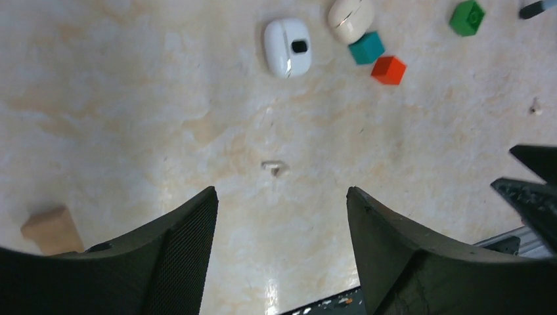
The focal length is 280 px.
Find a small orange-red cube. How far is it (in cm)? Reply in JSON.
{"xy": [388, 69], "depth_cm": 31.9}
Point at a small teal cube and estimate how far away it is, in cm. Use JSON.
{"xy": [366, 48], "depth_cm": 30.0}
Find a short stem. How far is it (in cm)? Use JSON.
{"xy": [274, 167], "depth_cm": 30.5}
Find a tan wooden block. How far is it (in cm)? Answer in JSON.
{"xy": [52, 230], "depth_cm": 21.5}
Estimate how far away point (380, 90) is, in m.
0.352
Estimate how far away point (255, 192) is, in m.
0.308
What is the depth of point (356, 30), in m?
0.292
